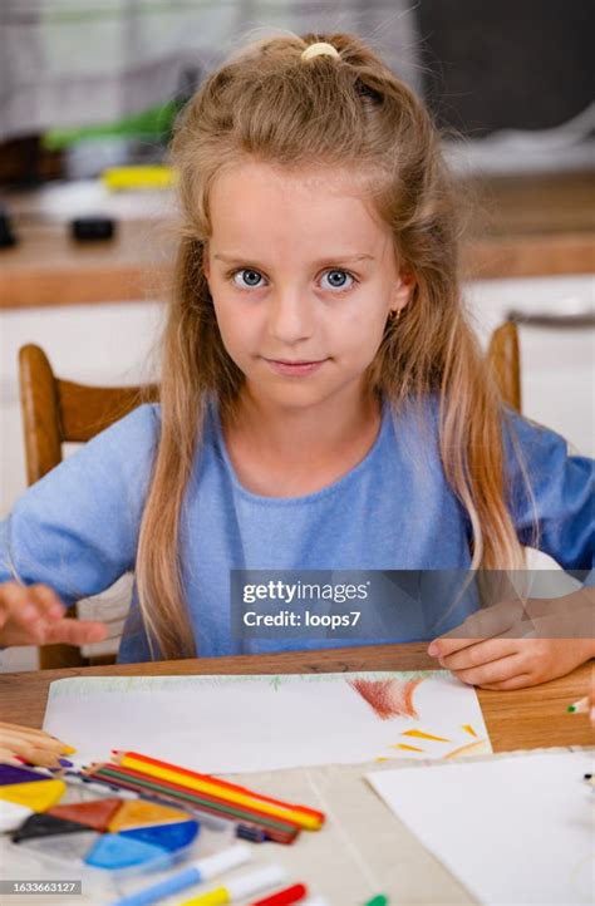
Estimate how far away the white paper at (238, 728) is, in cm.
114.9
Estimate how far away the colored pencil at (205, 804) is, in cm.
104.4
